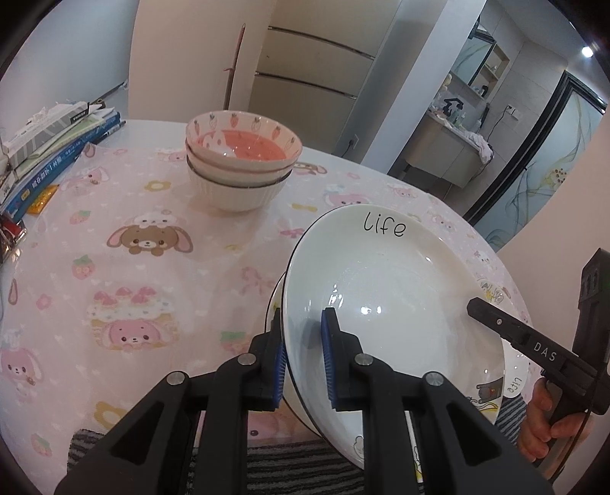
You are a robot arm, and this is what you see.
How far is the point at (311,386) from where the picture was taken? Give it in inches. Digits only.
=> 4.0
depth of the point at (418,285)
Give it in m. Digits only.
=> 0.189
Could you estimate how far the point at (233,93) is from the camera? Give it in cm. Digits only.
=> 106.4
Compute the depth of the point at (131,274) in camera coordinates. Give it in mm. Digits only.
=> 175
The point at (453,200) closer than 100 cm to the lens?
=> No.
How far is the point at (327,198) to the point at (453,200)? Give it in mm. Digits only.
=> 2168
